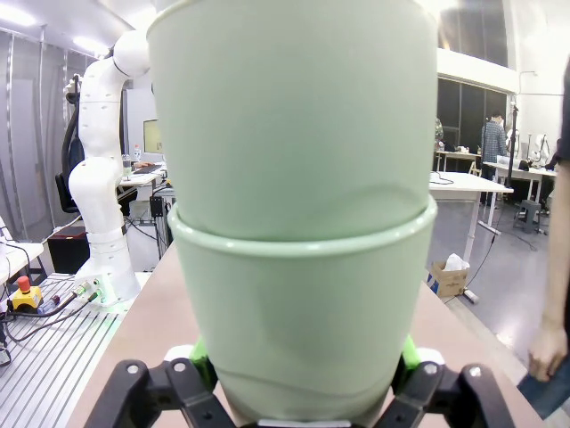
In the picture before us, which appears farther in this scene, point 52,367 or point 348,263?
point 52,367

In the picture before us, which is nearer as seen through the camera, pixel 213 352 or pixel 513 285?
pixel 213 352

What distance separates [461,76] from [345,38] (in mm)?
6788

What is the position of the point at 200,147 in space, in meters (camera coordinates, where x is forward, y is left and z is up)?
(0.067, 0.018, 0.018)

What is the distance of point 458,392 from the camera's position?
0.276 feet

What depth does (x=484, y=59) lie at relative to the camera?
15.514 feet

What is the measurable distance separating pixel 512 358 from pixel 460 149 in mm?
5371

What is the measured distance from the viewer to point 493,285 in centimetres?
235.2

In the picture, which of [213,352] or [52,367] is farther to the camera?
[52,367]

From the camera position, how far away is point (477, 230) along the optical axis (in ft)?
12.30

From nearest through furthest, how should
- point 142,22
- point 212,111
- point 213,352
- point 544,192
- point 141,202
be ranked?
point 212,111 < point 213,352 < point 141,202 < point 142,22 < point 544,192

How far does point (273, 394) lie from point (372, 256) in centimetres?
5.4

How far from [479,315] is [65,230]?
3261mm

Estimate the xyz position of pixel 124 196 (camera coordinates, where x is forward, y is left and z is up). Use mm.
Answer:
(2370, 1290, 256)

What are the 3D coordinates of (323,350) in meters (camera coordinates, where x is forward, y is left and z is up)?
(0.079, -0.011, -0.032)

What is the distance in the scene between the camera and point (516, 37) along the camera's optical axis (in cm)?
420.3

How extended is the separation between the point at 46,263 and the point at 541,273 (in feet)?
16.06

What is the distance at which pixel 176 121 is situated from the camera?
68 mm

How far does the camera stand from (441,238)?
11.146 feet

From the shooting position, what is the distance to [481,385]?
79 millimetres

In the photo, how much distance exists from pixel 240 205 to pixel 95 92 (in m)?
0.78

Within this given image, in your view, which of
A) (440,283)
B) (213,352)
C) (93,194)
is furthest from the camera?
(440,283)

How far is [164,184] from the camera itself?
2.38 meters
